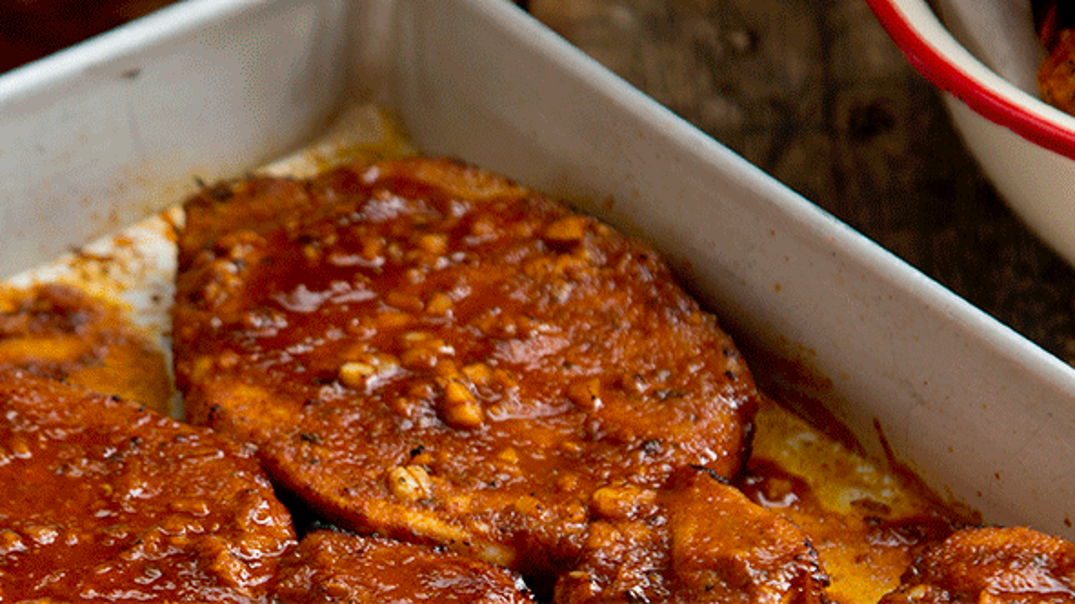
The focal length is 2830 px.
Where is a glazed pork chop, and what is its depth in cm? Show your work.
Pixel: (450, 355)
Endpoints: (184, 284), (743, 437)
Span in pixels = √((743 − 184)² + (437 − 284)²) = 580 px
Real span ≈ 10.5 cm
Distance = focal length × real span / span in pixels = 2830 × 10.5 / 580 = 51.2 cm
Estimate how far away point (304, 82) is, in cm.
59.3
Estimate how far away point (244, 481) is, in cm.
48.7
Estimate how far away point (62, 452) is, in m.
0.49
